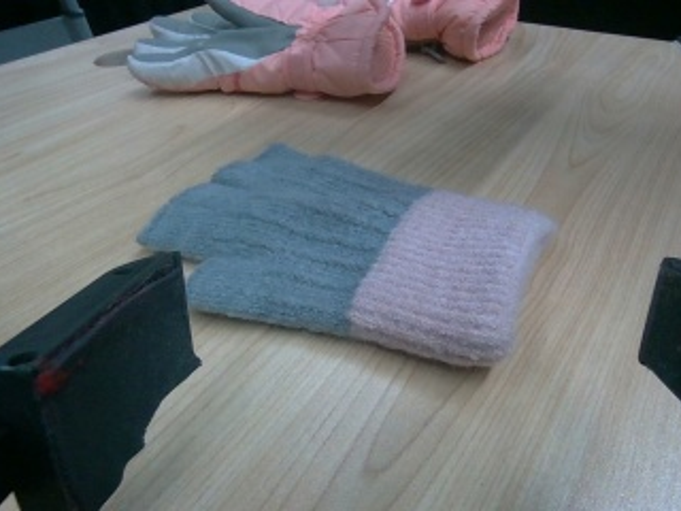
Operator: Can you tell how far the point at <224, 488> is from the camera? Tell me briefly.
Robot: It's 12.6 cm away.
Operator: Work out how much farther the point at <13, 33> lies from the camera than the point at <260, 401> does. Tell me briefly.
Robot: About 122.8 cm.
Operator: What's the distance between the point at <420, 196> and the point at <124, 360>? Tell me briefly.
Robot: Roughly 14.5 cm.
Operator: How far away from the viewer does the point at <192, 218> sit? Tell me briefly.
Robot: Roughly 20.0 cm from the viewpoint.
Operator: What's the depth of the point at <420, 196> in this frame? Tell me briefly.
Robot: Roughly 19.6 cm from the viewpoint.
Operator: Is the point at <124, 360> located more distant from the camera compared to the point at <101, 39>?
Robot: No.
